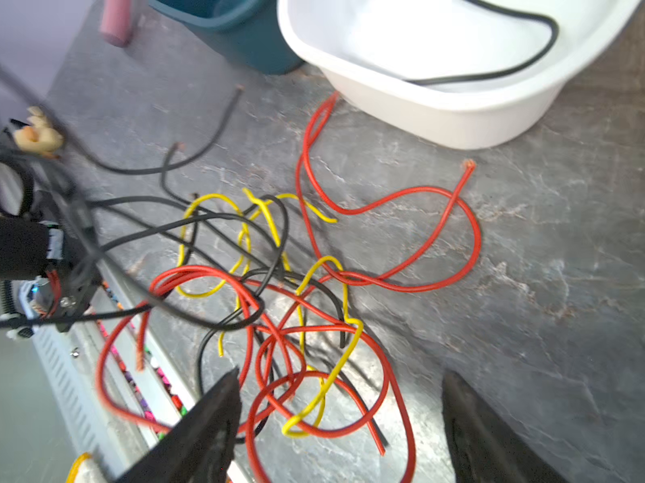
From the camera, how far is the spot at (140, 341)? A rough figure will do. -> 241 millimeters
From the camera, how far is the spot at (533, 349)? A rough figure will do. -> 131 millimeters
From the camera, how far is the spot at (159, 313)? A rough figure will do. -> 258 millimeters
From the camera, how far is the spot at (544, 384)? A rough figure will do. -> 127 millimeters
